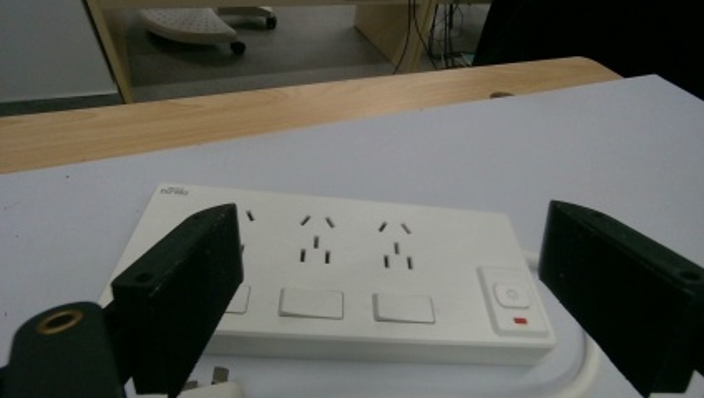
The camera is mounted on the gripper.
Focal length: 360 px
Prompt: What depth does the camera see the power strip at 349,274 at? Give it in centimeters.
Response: 18.2

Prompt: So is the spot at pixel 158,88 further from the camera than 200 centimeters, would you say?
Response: No.

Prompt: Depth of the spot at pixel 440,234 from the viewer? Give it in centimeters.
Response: 20.9

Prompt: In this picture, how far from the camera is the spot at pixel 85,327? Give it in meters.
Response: 0.056

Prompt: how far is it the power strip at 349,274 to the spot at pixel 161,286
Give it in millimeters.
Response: 125

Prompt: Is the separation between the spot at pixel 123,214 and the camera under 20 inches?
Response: Yes.

